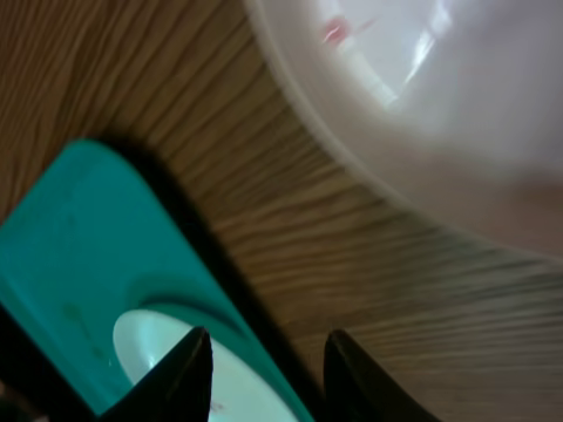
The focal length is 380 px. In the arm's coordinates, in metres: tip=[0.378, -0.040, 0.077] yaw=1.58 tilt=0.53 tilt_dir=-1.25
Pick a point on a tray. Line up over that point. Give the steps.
Tray: pixel (59, 270)
Where the gripper would land: (368, 195)
Gap right in the image ≈ -0.279 m
Gap up in the image ≈ -0.168 m
Image right, in the arm's axes = (cos(yaw), sin(yaw)) = (cos(1.58), sin(1.58)) = (-0.009, 1.000)
Image up, in the arm's axes = (-sin(yaw), cos(yaw)) = (-1.000, -0.009)
Move = gap right * image right + gap up * image up = -0.279 * (-0.009, 1.000) + (-0.168) * (-1.000, -0.009) = (0.171, -0.277) m
Goal = tip + move = (0.378, -0.040) + (0.171, -0.277) = (0.549, -0.317) m
Distance to move = sqrt(0.171^2 + (-0.277)^2) = 0.326 m
Lined up already (within 0.02 m)? 0.326 >= 0.02, so no
